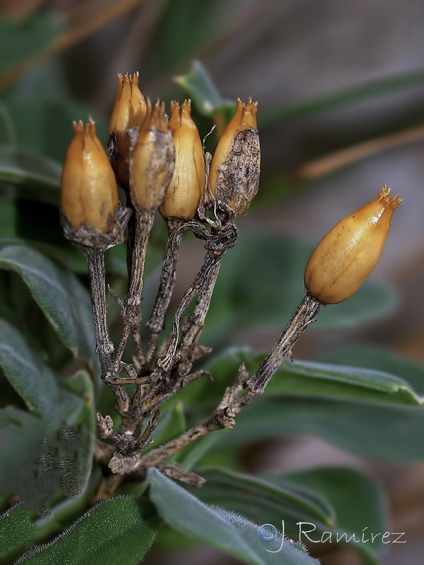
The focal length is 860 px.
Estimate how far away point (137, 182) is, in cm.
7.7
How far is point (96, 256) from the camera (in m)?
0.081
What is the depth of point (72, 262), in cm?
11.1
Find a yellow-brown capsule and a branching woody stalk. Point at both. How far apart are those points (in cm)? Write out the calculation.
Yellow-brown capsule: pixel (184, 165), depth ≈ 8.0 cm
Branching woody stalk: pixel (209, 219), depth ≈ 8.2 cm
Offset across the image ≈ 0.5 cm
Depth offset = 8.2 - 8.0 = 0.2 cm
Distance = √(offset across the image² + depth offset²) = √(0.5² + 0.2²) = 0.5 cm
